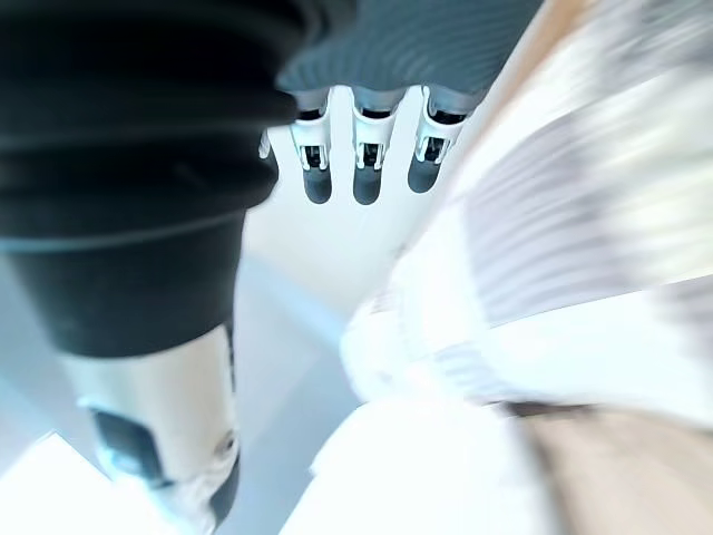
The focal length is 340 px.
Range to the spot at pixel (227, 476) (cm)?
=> Its depth is about 8.2 cm.
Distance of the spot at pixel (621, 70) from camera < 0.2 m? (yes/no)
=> yes
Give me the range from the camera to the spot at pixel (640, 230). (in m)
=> Maybe 0.084 m.
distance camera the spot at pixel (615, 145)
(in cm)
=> Somewhere near 8.9 cm.
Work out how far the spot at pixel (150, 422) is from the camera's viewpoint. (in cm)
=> Roughly 6.5 cm from the viewpoint.
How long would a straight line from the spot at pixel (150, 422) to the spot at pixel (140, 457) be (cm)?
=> I get 0.9 cm.
